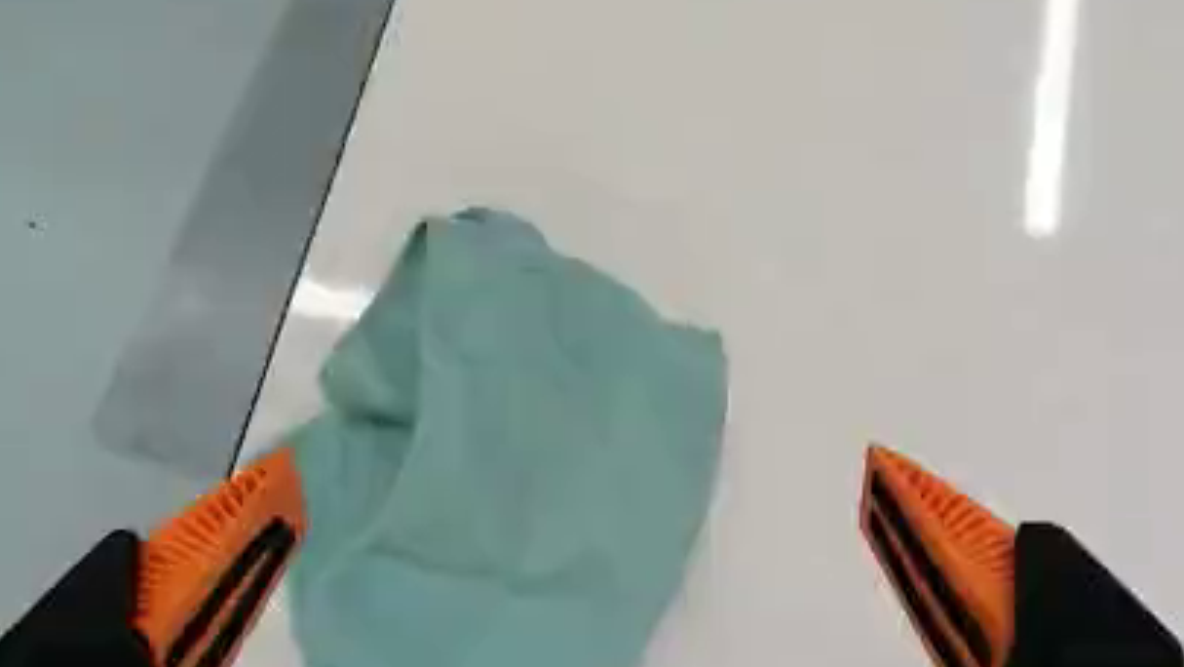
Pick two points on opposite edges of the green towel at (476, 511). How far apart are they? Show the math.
Actual size: about 17.5 cm
Edge pixels: (307, 424), (663, 608)
Apparent size = sqrt((663 - 307)^2 + (608 - 424)^2) = 401 px
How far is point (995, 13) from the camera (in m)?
0.399
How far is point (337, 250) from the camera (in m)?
0.359
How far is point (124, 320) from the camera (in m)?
1.115
